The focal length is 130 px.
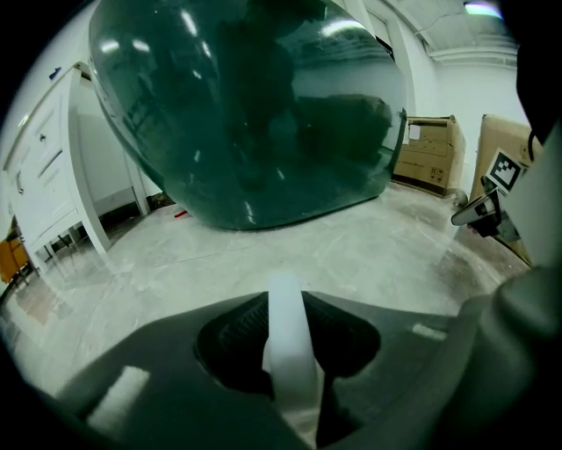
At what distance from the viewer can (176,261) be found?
0.222m

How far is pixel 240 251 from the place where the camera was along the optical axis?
24.6 cm

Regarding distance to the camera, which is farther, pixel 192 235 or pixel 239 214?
pixel 192 235

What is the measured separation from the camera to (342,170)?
0.866ft

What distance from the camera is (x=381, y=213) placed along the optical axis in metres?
0.369

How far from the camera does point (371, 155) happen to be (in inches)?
10.85

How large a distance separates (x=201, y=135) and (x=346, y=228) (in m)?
0.333

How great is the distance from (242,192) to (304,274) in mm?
169

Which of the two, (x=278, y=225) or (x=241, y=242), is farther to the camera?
(x=278, y=225)

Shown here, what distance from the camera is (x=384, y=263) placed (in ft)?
0.637

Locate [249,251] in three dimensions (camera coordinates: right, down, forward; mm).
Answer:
(-63, 47, 245)

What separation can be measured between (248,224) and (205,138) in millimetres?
182

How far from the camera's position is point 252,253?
0.240 m

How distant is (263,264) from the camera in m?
0.214

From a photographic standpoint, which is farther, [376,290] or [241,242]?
[241,242]

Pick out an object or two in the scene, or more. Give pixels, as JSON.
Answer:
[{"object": "white handle", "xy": [291, 349]}]

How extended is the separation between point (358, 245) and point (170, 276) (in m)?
0.359

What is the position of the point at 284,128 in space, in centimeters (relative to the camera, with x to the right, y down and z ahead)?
(0.3, -13.9, 16.3)
